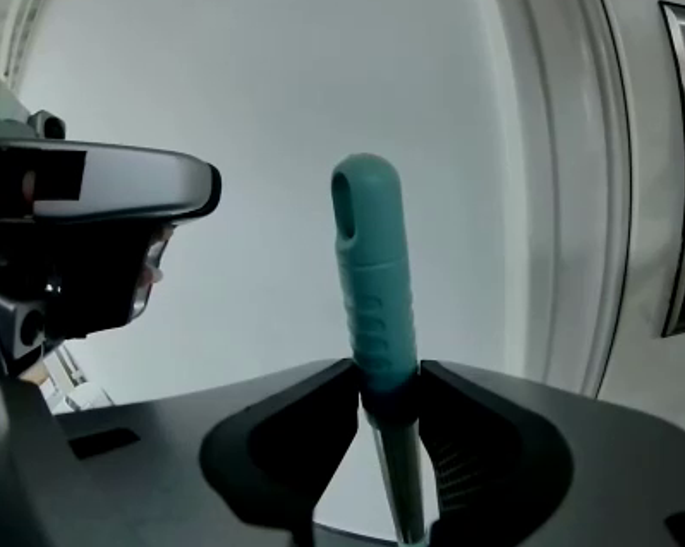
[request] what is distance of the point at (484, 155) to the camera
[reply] 17.7 centimetres
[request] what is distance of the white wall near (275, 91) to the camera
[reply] 22.7 centimetres
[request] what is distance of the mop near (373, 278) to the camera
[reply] 8.4 centimetres
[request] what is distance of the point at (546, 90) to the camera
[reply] 11.5 centimetres
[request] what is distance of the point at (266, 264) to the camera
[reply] 31.7 centimetres
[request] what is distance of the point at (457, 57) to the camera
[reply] 15.1 centimetres
